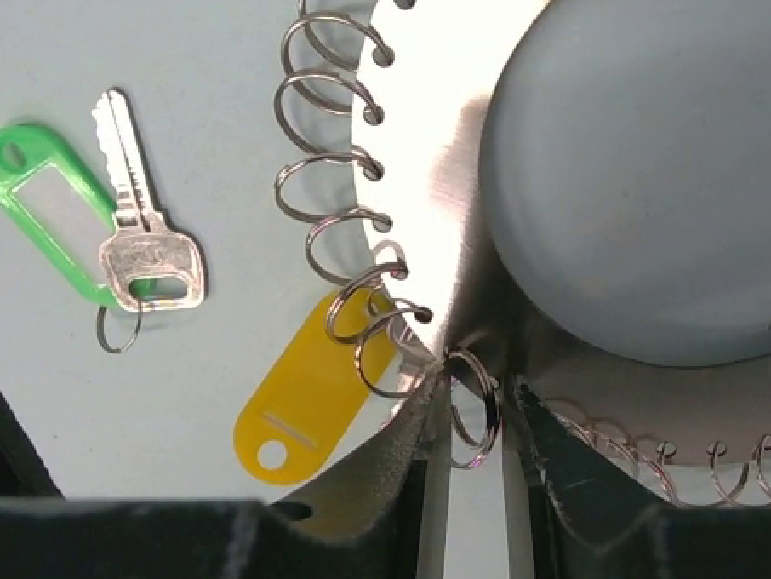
With sorted(objs, key=lambda o: o.x), would the green tag at column 33, row 174 appear before or after a detection at the image's centre column?
A. before B. after
Answer:
A
If the camera pans left, will the green tag at column 33, row 174 drift toward the middle of the frame?
A. yes B. no
Answer:
A
If you index the photo as a matrix with rows counted from the top, does the green tag at column 33, row 174 sit in an earlier row than the yellow-tagged key at column 312, row 395?
A. yes B. no
Answer:
A
